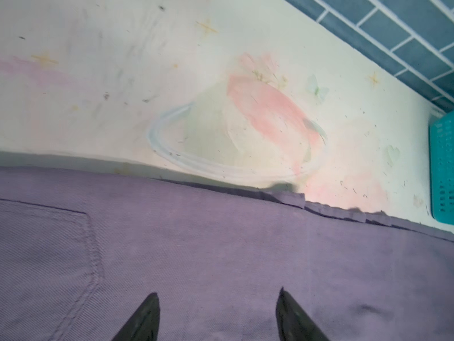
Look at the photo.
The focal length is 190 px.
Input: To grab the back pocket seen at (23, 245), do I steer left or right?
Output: Left.
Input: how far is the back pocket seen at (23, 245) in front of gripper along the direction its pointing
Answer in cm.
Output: Roughly 7.1 cm.
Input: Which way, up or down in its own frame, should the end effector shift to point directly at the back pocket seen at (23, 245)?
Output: Down.
